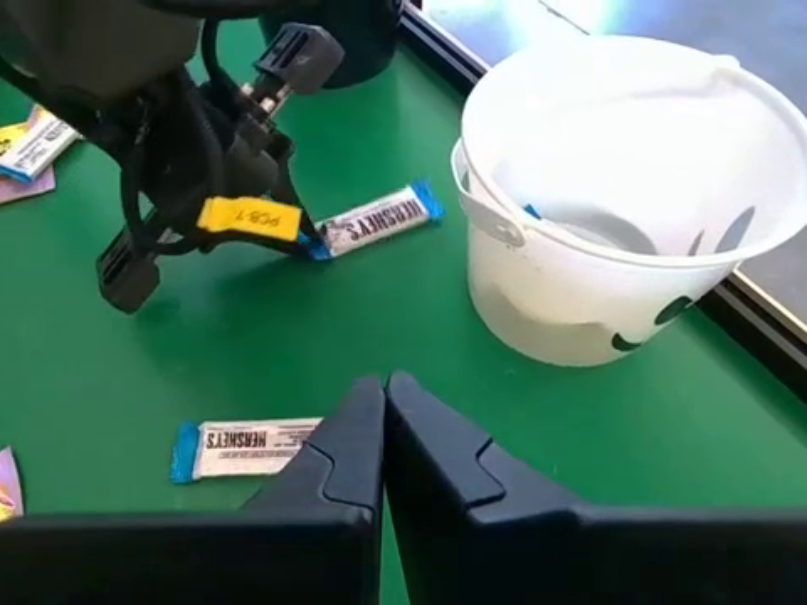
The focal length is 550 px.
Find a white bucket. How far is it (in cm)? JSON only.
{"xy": [632, 136], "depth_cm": 30.2}
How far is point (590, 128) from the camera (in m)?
0.308
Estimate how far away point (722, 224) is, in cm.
27.3
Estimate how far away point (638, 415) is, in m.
0.284
